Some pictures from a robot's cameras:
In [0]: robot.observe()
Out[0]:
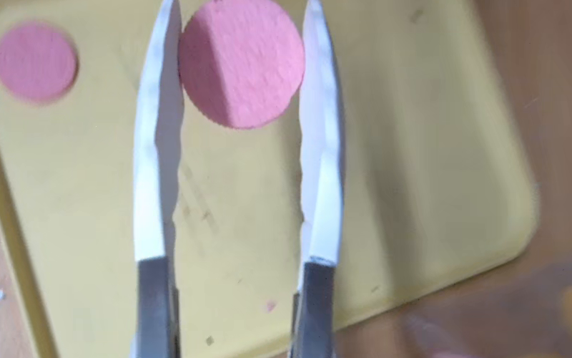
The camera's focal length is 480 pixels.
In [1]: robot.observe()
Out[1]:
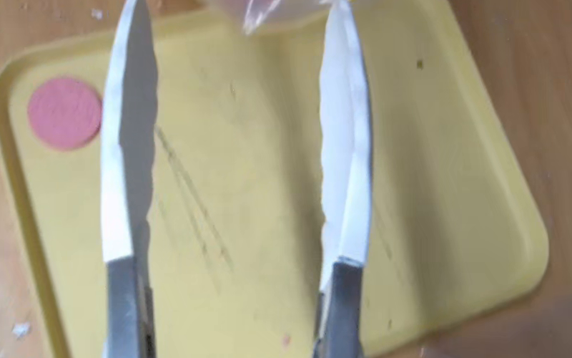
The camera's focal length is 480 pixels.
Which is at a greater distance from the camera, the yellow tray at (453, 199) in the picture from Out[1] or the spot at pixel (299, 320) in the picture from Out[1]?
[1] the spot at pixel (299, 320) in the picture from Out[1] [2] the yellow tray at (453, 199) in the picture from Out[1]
[2]
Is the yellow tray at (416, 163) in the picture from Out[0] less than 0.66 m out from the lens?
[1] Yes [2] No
[1]
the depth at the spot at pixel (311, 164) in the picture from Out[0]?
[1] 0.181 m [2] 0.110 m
[2]
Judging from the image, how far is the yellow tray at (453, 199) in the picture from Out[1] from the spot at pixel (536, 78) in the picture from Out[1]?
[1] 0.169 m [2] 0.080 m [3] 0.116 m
[3]
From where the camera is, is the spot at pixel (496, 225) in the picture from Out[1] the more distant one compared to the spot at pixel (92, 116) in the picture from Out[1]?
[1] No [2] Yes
[2]
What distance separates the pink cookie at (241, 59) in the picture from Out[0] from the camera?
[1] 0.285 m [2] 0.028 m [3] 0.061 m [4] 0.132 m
[4]
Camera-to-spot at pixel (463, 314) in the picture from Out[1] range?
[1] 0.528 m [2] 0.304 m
[2]
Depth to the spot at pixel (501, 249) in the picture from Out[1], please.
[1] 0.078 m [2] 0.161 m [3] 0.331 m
[3]
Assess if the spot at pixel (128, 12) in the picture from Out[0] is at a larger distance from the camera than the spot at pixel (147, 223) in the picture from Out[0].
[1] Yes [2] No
[1]
